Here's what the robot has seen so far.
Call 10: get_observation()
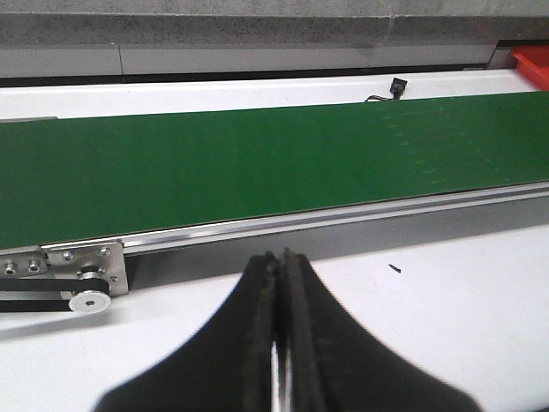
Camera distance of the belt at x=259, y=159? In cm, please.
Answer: About 39.7cm
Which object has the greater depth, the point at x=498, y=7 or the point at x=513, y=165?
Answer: The point at x=498, y=7
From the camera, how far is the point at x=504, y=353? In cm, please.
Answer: About 36.6cm
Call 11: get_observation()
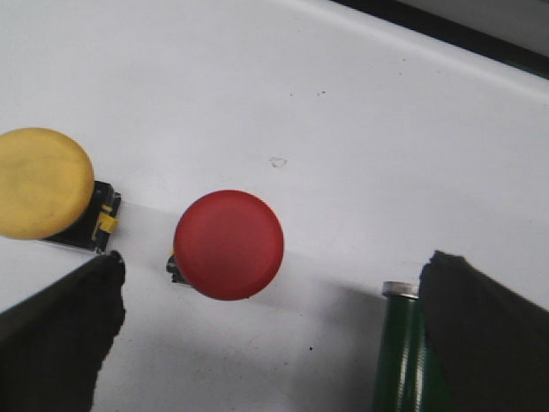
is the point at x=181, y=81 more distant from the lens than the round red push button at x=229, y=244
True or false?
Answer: True
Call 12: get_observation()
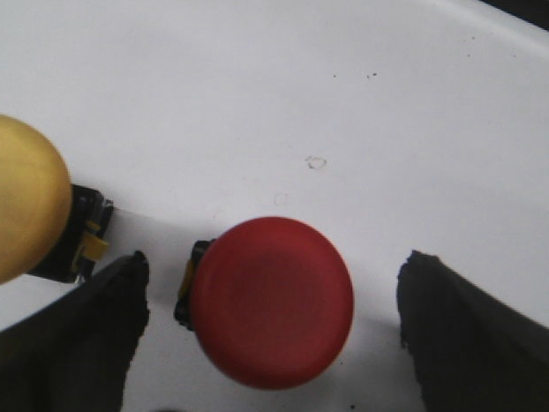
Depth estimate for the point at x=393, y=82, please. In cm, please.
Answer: About 20.7cm
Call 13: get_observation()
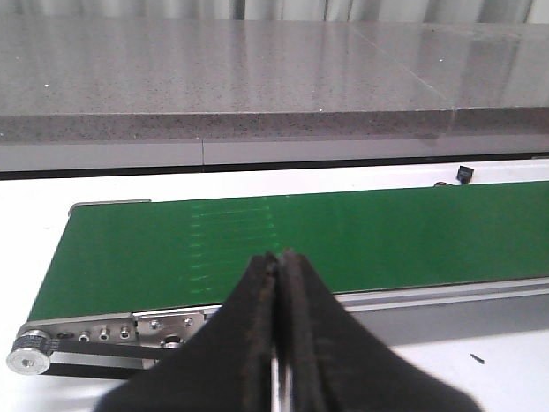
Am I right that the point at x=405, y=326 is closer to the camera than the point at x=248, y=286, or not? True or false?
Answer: False
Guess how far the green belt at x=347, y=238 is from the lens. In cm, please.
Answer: About 41.9cm
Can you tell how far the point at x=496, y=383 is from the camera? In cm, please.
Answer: About 37.8cm
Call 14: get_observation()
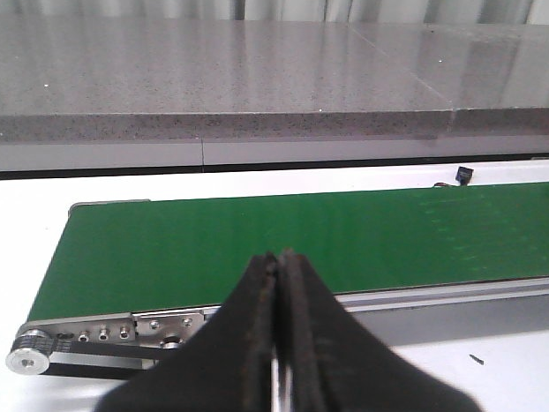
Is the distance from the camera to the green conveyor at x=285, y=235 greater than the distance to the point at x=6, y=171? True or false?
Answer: False
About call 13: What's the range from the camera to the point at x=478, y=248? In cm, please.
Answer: About 41.4cm
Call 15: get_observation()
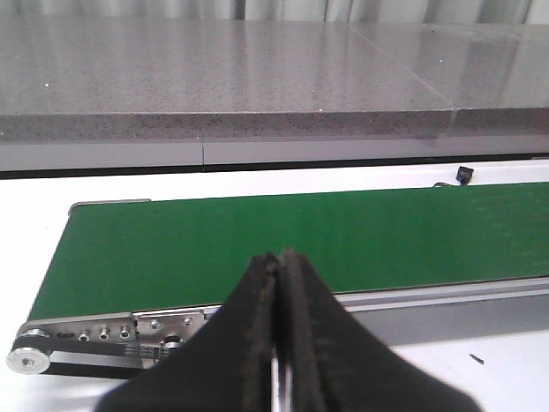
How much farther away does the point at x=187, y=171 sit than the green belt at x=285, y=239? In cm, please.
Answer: About 23.4cm
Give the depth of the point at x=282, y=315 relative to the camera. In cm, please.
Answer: About 10.8cm
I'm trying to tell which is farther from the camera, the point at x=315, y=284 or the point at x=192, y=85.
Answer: The point at x=192, y=85
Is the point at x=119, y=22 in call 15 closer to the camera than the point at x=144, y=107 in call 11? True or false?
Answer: False
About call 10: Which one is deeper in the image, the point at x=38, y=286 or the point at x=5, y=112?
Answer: The point at x=5, y=112
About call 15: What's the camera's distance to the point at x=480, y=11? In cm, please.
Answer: About 123.3cm
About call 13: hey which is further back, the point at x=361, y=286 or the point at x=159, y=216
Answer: The point at x=159, y=216
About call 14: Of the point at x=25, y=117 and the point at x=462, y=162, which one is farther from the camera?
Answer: The point at x=462, y=162
